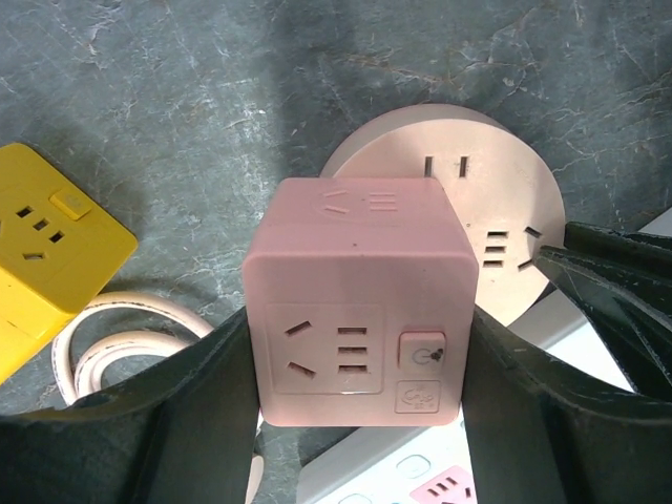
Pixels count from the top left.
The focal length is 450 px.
is pixel column 659, row 72 behind pixel column 250, row 308 depth-wise
(1) No
(2) Yes
Answer:
(2)
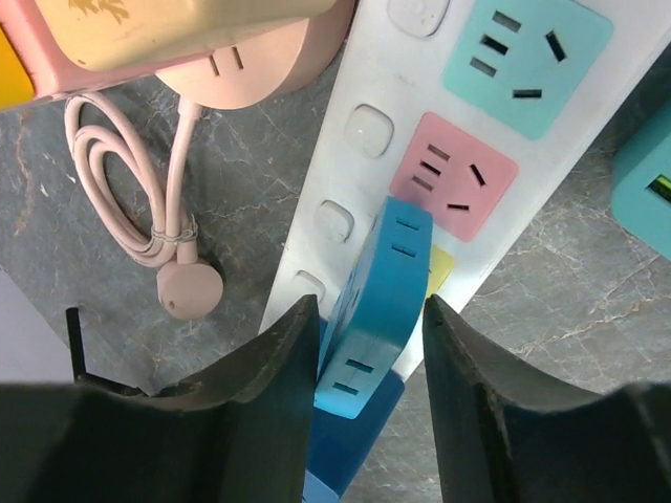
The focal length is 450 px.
is pixel column 254, row 144 behind pixel column 368, row 287 depth-wise
(1) No
(2) Yes
Answer:
(2)
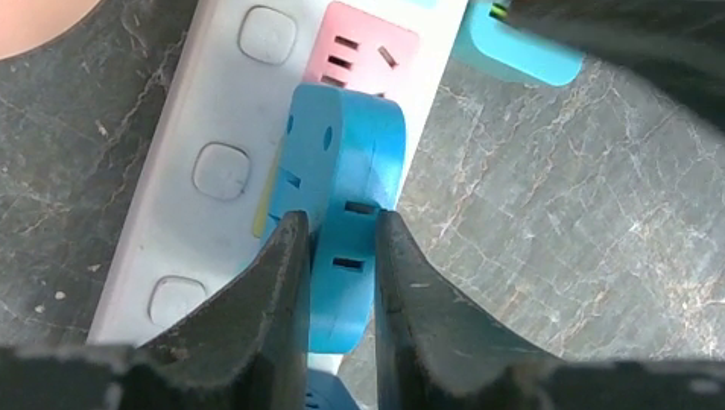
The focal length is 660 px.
is pixel column 108, row 223 behind pixel column 506, row 192 depth-wise
(1) No
(2) Yes
Answer:
(1)
